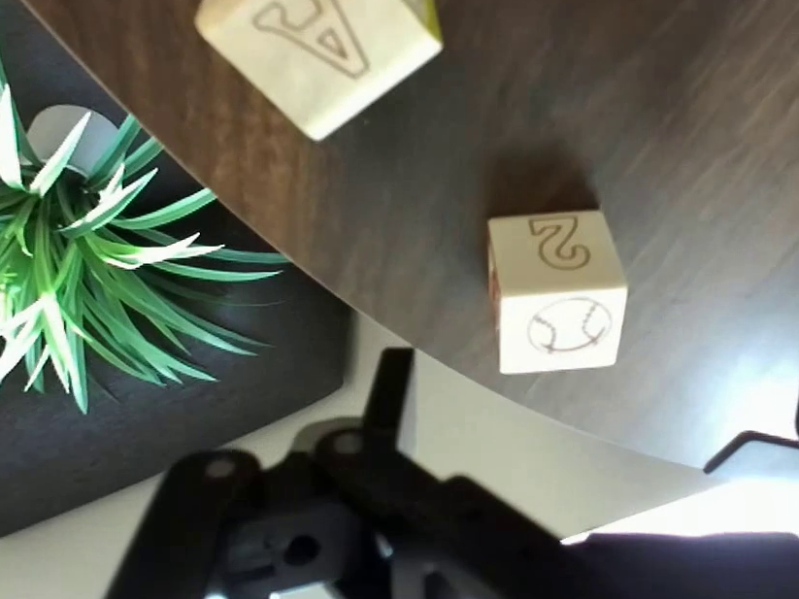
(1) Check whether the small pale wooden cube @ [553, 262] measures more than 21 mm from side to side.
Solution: yes
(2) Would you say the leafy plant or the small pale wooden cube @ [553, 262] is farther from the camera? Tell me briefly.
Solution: Farther: the leafy plant
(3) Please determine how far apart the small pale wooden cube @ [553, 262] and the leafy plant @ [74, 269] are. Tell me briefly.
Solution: ~695 mm
